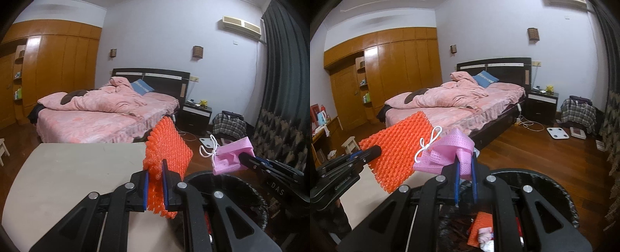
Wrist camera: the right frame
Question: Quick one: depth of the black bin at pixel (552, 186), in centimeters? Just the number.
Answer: 23.8

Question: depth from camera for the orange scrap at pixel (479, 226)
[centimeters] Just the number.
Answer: 27.4

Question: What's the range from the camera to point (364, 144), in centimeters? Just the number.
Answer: 13.1

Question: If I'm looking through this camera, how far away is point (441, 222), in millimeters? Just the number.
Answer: 187

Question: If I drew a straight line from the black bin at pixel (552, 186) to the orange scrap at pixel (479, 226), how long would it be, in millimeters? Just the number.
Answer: 249

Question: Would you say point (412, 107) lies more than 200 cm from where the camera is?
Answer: No

